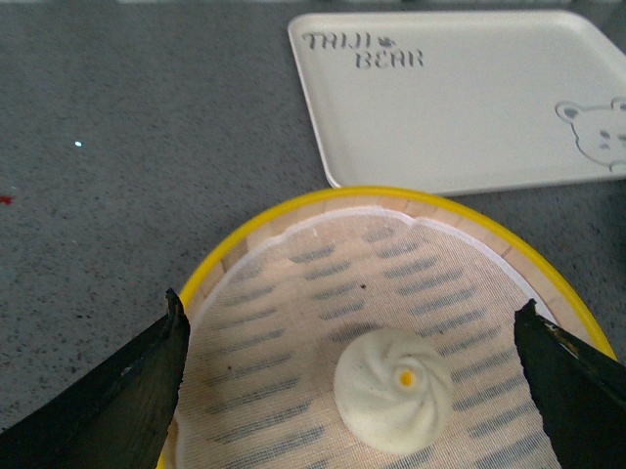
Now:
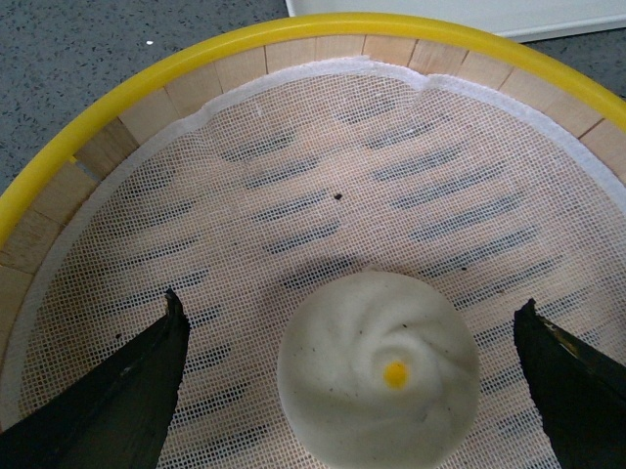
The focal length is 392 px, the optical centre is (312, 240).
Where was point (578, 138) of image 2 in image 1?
[501, 256]
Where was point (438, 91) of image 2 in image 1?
[421, 226]
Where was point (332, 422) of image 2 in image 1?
[372, 407]
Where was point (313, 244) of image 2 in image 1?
[349, 315]
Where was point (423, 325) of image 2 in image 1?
[419, 355]
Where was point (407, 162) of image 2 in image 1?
[404, 267]
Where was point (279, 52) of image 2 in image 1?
[332, 203]
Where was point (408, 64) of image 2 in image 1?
[404, 211]
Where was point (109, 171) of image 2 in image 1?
[231, 266]
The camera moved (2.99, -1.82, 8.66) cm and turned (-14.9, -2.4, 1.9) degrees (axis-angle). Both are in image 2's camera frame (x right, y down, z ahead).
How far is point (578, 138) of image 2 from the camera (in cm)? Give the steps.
Same point in image 1: (501, 256)
Lens distortion: small
With the camera's turn undone = (501, 256) rotated by (14.9, 2.4, -1.9) degrees = (526, 145)
Parallax in x = 526 - 578 = -52 px
Pixels from centre = 526 - 312 = 214 px
Depth = (focal length · move right - pixels from centre · move ahead) / parallax = (392 · 2.99 - 214 · 8.66) / (-52) = (1172.08 - 1853.24) / (-52) = -681.16 / (-52) = 13.1 cm
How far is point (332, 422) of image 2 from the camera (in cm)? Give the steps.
Same point in image 1: (372, 407)
Lens distortion: small
With the camera's turn undone = (372, 407) rotated by (14.9, 2.4, -1.9) degrees = (388, 295)
Parallax in y = 295 - 422 = -127 px
Pixels from centre = 295 - 240 = 55 px
Depth = (focal length · move down - pixels from centre · move ahead) / parallax = (392 · (-1.82) - 55 · 8.66) / (-127) = (-713.44 - 476.3) / (-127) = -1189.74 / (-127) = 9.4 cm
